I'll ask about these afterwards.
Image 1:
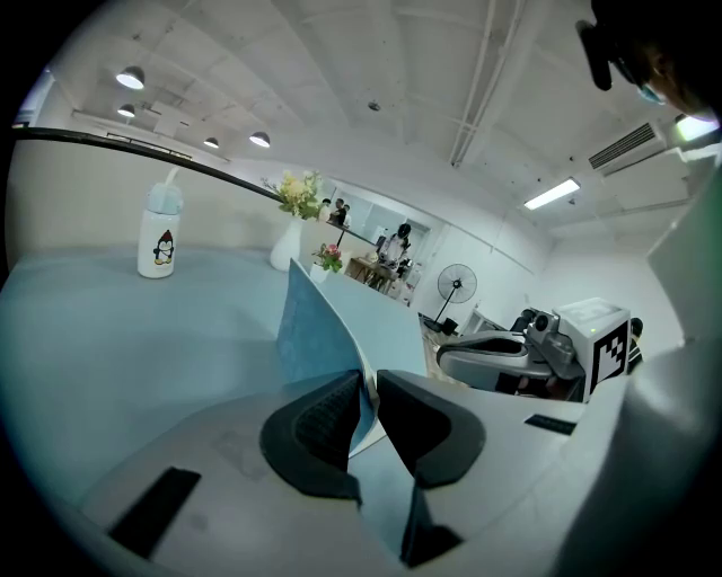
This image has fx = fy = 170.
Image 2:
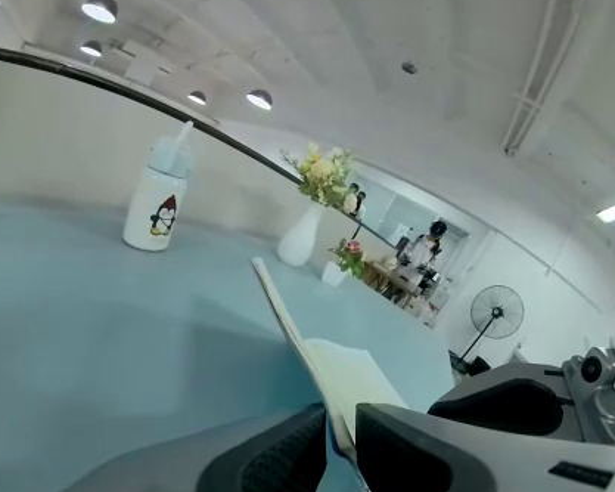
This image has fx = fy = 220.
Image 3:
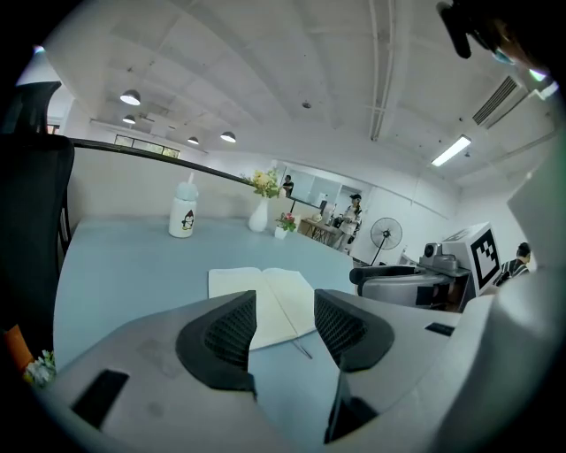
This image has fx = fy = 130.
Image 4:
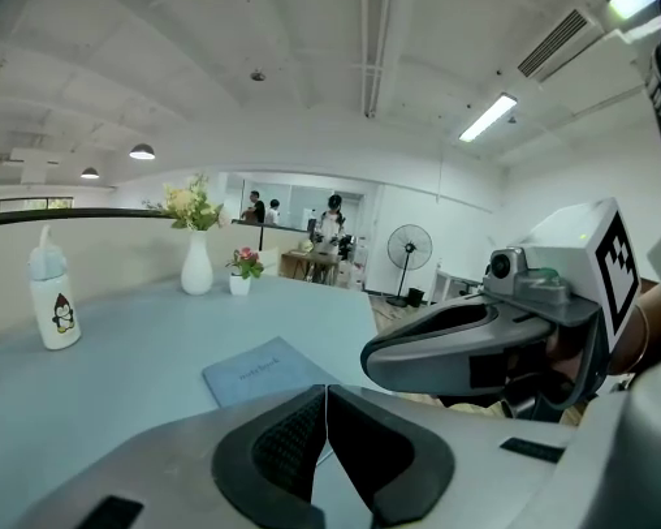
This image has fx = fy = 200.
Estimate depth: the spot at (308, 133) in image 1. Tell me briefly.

Maybe 3.45 metres.

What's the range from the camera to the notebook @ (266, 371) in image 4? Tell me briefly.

Maybe 0.26 metres.

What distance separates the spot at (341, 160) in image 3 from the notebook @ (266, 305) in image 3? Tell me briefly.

Close to 4.07 metres.

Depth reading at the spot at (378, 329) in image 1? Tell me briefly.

The depth is 0.49 metres.

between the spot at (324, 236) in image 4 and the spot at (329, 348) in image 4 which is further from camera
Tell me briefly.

My answer is the spot at (324, 236) in image 4.

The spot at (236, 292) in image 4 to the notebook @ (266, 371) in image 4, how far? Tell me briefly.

Roughly 0.40 metres.

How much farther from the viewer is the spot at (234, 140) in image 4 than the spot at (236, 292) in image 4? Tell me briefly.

Just about 2.93 metres.

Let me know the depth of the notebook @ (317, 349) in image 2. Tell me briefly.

I'd estimate 0.29 metres.

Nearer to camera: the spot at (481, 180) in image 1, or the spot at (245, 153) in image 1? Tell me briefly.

The spot at (481, 180) in image 1 is the nearer one.

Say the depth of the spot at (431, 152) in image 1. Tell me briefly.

Somewhere near 3.07 metres.

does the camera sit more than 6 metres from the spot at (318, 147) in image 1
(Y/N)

N

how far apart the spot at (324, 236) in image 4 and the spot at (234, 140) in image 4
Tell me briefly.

Roughly 2.87 metres in a straight line.

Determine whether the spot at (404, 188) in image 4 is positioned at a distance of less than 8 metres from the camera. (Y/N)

Y

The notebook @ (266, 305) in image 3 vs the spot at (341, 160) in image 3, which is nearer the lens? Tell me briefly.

The notebook @ (266, 305) in image 3 is closer.

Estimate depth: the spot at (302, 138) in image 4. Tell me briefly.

About 3.49 metres from the camera.

